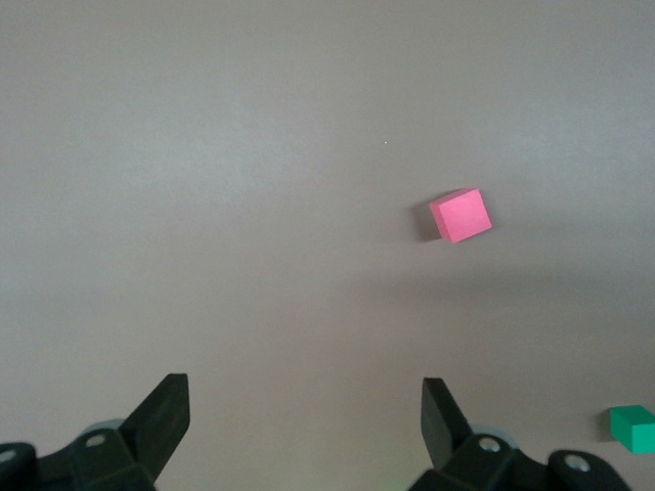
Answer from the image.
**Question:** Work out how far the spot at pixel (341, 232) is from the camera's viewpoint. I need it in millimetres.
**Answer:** 622 mm.

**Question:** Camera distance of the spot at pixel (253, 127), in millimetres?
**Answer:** 600 mm.

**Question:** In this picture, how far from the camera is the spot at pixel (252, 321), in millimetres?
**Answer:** 650 mm.

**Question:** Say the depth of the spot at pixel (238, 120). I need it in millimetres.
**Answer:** 599 mm.

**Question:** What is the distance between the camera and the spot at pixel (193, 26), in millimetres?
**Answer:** 580 mm.

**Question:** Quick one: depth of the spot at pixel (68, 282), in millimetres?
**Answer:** 648 mm.

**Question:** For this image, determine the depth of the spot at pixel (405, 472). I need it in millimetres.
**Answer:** 685 mm.

